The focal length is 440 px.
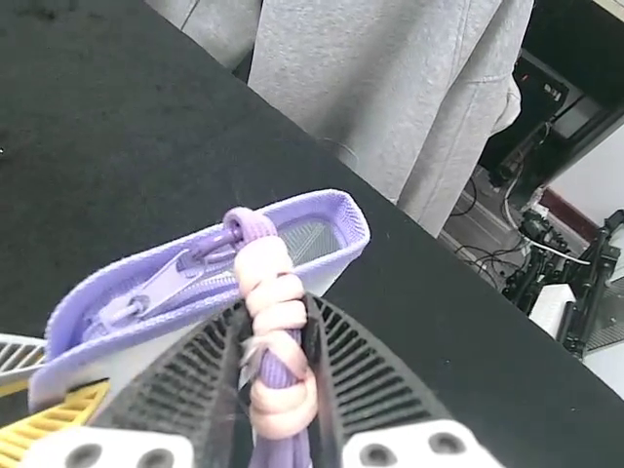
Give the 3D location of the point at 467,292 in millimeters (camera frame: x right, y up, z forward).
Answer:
(158, -61, 433)

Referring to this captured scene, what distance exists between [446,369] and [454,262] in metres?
0.11

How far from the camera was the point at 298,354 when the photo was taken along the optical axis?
0.374 ft

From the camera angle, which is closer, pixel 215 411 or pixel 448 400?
pixel 215 411

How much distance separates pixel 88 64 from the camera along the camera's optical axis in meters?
0.43

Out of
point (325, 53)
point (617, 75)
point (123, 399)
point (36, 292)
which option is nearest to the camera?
point (123, 399)

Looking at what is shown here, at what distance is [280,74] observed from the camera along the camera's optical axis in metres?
0.57

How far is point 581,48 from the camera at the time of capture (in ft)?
4.32

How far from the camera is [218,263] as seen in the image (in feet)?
0.48

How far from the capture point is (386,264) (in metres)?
0.42

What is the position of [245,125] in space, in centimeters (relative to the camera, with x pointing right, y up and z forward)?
(-6.2, 10.8, 45.4)

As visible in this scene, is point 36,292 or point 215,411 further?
point 36,292

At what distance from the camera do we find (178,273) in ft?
0.49

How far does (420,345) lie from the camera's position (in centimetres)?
39.2

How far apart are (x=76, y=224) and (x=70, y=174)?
0.05m

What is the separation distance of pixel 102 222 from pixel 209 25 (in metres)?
0.32

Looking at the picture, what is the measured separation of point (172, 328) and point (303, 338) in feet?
0.18

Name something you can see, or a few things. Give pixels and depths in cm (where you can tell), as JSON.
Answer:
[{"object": "slider", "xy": [186, 268]}, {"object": "strap", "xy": [278, 374], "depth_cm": 11.1}]
